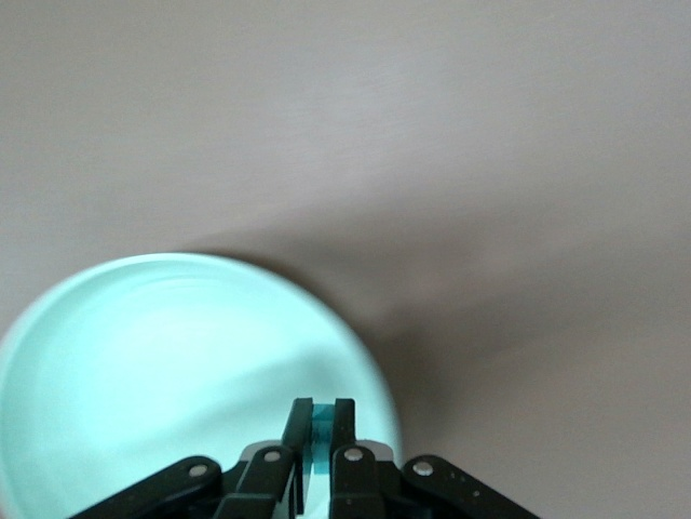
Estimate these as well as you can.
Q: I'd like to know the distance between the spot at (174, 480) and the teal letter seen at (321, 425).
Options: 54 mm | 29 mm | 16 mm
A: 54 mm
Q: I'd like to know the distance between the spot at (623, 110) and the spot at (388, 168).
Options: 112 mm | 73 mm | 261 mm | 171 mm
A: 112 mm
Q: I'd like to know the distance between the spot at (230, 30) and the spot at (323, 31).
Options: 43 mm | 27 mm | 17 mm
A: 43 mm
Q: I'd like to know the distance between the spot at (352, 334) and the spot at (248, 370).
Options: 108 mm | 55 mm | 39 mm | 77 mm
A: 55 mm
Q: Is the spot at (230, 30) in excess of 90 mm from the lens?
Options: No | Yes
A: Yes
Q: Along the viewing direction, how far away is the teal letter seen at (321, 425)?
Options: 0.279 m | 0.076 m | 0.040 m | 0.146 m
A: 0.146 m
